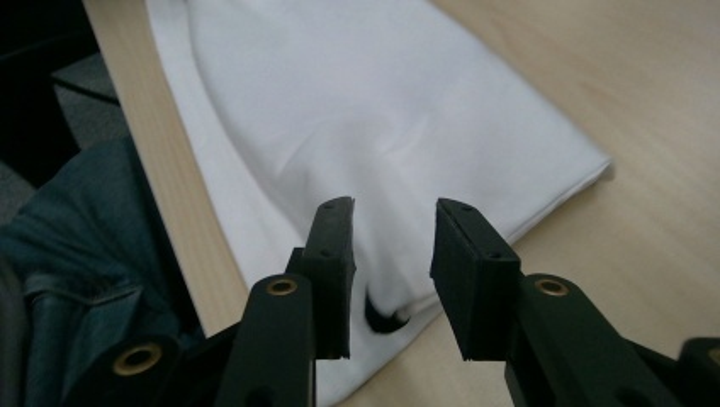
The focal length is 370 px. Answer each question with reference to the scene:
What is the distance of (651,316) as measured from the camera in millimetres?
155

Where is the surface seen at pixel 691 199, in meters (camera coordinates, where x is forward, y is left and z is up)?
(0.187, -0.170, 0.002)

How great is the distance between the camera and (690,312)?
15.6 cm

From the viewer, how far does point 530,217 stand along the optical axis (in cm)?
17.3

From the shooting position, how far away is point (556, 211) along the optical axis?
0.186m

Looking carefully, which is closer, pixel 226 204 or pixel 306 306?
pixel 306 306

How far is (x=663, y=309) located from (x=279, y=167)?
19.0 cm

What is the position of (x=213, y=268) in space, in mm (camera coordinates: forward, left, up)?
(178, 70, -32)

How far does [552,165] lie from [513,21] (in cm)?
15.7

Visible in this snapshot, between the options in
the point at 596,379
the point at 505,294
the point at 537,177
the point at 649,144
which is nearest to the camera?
the point at 596,379

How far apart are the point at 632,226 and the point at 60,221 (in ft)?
1.314

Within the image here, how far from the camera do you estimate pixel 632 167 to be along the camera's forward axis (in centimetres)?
20.0

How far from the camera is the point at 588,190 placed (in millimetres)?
192

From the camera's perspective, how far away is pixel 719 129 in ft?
0.695

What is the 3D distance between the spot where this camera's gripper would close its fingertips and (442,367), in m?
0.074

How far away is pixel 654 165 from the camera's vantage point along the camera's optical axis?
199mm

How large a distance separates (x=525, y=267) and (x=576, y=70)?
0.515 ft

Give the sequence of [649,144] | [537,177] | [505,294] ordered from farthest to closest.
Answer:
[649,144], [537,177], [505,294]

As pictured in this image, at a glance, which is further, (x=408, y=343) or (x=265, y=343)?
(x=408, y=343)

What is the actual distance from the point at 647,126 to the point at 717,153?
35 mm

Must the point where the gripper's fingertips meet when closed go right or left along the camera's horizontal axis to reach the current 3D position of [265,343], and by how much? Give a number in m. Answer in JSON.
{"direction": "left", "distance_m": 0.023}

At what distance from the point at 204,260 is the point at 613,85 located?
0.268 m

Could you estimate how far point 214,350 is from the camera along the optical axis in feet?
0.202

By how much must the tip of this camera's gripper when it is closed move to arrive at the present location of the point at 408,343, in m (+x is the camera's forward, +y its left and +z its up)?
(0.041, -0.012, -0.052)

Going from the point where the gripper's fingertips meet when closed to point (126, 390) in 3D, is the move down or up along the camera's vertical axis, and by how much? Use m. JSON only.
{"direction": "down", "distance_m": 0.020}

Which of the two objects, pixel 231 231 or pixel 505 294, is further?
pixel 231 231

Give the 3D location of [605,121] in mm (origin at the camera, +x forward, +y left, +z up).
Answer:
(219, -147, 49)
